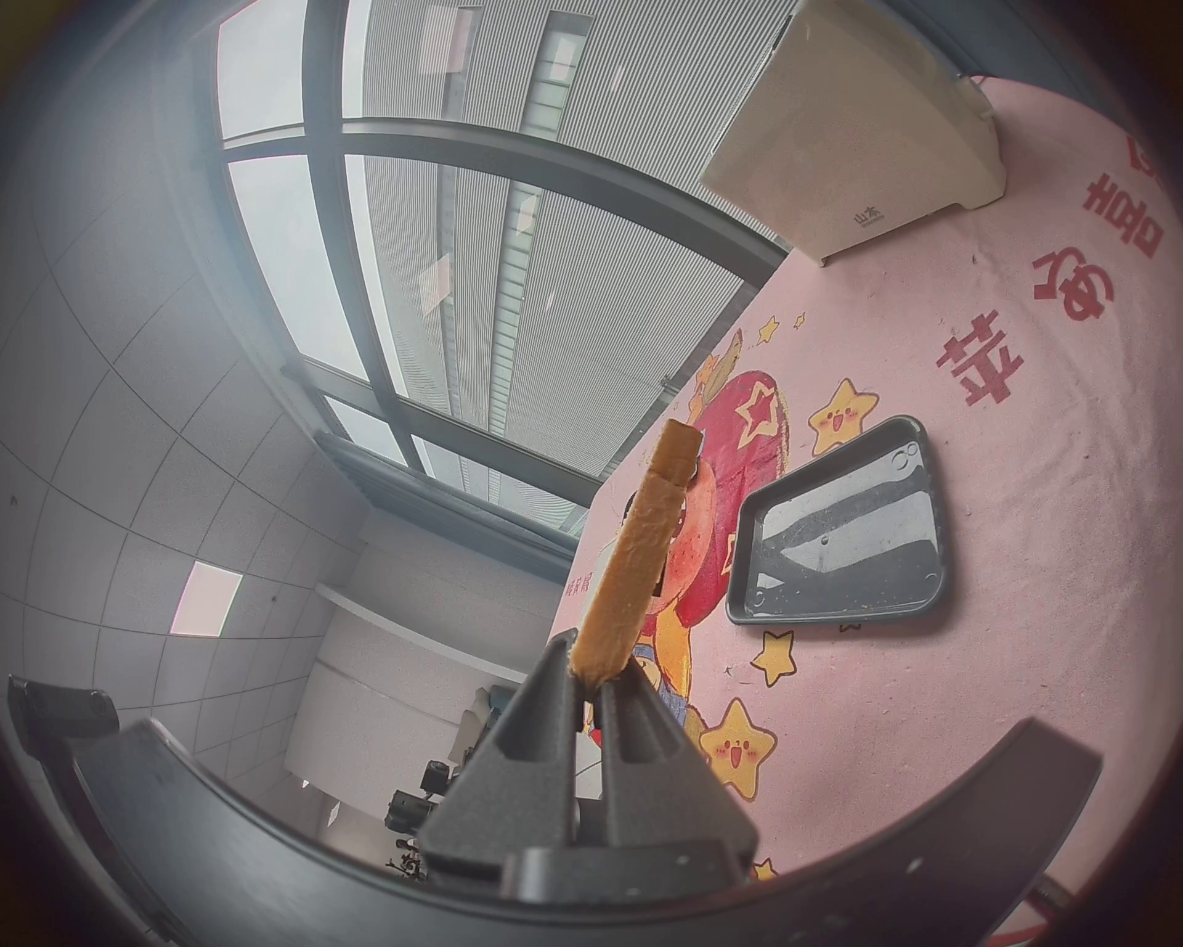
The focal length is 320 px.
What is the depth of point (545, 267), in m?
0.814
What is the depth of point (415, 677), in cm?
306.3
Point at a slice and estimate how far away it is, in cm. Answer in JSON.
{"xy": [613, 619], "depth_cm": 6.5}
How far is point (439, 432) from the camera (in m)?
1.742
